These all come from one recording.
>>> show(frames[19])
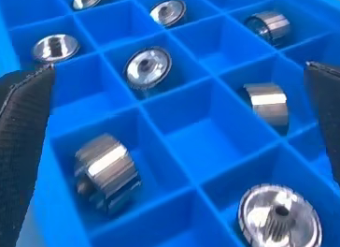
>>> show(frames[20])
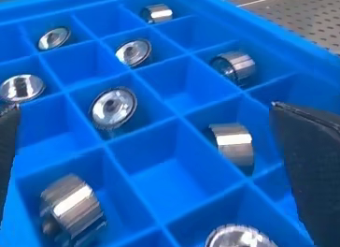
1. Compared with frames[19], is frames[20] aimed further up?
yes
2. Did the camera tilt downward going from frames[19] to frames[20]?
no
